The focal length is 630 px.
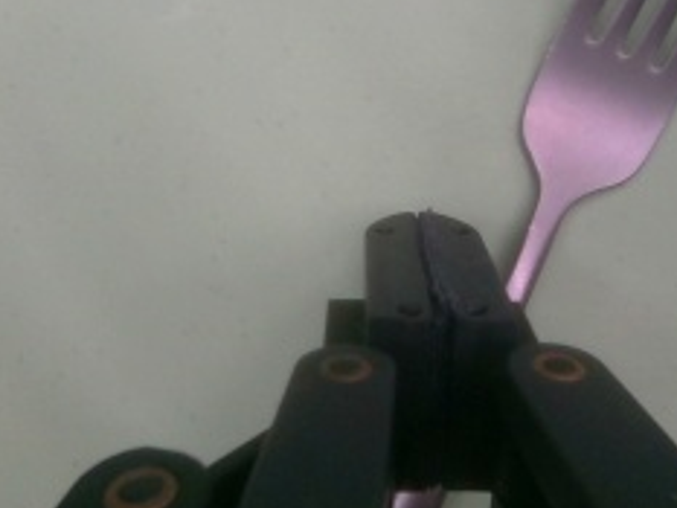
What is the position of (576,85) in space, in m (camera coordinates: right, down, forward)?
(0.043, -0.031, 0.112)

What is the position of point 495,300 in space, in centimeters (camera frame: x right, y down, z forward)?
(1.9, 0.6, 7.8)

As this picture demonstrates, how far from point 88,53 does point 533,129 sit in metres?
0.086

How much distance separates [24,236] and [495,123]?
0.300ft

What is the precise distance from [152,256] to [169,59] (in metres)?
0.038

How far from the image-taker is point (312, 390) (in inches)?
2.66

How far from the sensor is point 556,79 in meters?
0.112

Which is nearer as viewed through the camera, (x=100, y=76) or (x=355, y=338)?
(x=355, y=338)

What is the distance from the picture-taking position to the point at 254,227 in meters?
0.118

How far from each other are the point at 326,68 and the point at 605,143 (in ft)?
0.173

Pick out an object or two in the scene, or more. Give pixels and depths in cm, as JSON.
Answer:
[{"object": "steel fork", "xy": [629, 62], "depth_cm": 11.1}]

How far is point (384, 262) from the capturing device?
86mm

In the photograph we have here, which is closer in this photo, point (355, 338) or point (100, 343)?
point (355, 338)

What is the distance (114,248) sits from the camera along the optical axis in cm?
12.0

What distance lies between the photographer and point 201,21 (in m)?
0.120

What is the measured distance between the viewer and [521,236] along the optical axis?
113 millimetres

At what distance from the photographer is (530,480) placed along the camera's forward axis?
0.067 meters
